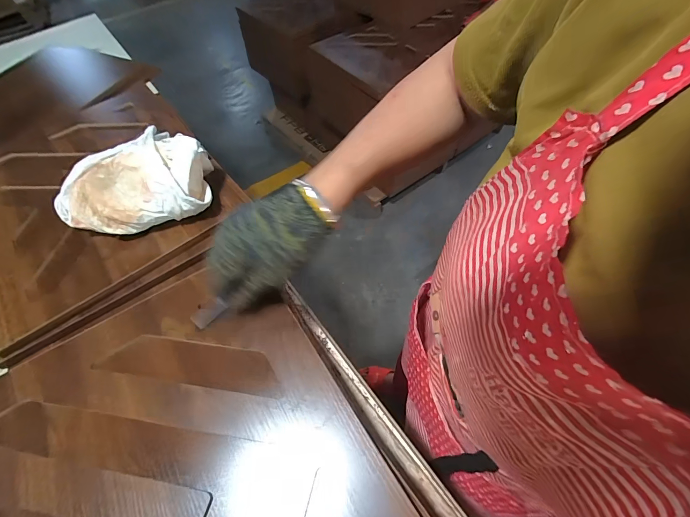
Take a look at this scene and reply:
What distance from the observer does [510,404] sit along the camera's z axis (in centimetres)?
18.0

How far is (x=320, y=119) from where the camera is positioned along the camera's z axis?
5.630 feet

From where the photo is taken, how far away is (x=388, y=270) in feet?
5.081

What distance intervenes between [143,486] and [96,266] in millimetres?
278

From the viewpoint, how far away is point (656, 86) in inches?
5.66

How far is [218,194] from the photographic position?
1.553 ft

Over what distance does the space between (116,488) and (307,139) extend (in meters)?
1.841

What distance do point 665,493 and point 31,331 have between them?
0.540 metres

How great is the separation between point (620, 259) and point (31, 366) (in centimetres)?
49.8

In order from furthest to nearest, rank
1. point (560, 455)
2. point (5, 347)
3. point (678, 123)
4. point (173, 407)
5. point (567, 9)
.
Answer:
point (5, 347), point (173, 407), point (567, 9), point (560, 455), point (678, 123)

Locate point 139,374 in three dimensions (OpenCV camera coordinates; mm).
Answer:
(-202, 114, 336)

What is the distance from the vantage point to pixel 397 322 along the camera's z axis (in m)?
1.482

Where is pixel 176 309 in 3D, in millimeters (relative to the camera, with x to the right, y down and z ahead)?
(-184, 56, 372)

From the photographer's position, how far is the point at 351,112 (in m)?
1.442

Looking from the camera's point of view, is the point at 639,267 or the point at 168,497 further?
the point at 168,497

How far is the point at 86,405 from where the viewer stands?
1.058 feet

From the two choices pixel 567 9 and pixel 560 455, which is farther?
pixel 567 9

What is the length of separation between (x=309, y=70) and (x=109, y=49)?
725 millimetres

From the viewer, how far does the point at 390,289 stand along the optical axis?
151.3cm

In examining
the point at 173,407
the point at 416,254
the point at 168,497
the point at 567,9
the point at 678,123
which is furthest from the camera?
the point at 416,254

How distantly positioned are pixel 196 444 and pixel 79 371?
152 mm

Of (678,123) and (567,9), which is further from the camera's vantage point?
(567,9)

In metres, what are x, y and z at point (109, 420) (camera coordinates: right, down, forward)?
(-0.216, 0.148, 0.313)
